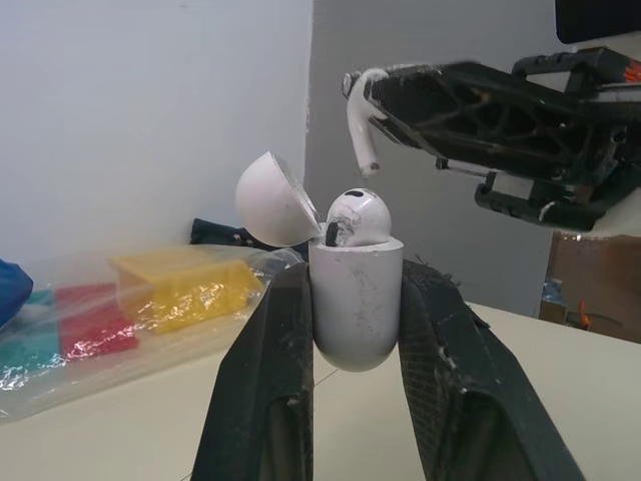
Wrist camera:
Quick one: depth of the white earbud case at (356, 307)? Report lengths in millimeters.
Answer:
80 mm
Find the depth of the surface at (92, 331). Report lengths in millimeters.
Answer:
378 mm
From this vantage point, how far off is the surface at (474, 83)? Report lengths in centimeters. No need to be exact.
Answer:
9 cm
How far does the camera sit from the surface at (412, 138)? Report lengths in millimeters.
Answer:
103 mm
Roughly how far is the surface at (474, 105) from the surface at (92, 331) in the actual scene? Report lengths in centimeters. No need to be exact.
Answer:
40 cm
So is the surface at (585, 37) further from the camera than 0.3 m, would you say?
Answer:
no
